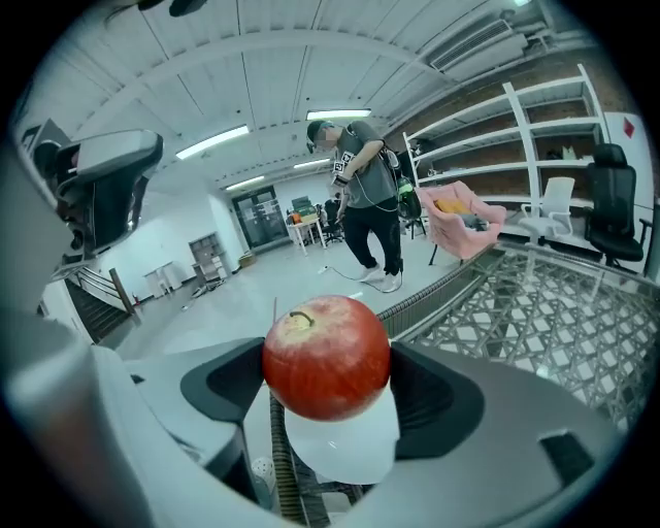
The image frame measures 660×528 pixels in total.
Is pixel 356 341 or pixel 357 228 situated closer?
pixel 356 341

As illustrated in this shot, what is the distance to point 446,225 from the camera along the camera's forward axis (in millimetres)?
1044

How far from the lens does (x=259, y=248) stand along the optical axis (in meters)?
5.142

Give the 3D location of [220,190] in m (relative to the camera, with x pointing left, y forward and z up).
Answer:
(3.316, 3.874, 2.184)

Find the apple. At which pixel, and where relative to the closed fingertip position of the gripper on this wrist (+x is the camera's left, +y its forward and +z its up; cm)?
(327, 357), offset (-0.6, -4.4, 1.1)

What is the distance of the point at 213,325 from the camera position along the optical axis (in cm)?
163.0

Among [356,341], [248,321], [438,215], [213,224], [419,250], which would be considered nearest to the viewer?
[356,341]

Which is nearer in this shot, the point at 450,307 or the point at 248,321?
the point at 450,307

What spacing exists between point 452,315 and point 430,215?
4.593 ft

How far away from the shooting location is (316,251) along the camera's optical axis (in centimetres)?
346.8

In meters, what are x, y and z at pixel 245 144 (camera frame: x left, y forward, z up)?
(1.720, 2.502, 2.411)

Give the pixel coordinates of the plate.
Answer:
[347,446]

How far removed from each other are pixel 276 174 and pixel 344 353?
207.17 inches

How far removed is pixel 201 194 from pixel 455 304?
464.0 centimetres

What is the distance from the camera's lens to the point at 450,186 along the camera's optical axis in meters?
1.282

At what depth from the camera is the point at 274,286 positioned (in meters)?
2.275

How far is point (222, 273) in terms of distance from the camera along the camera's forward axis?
352.7cm

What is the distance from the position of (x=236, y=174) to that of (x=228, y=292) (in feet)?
10.905

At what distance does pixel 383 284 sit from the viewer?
4.640 ft
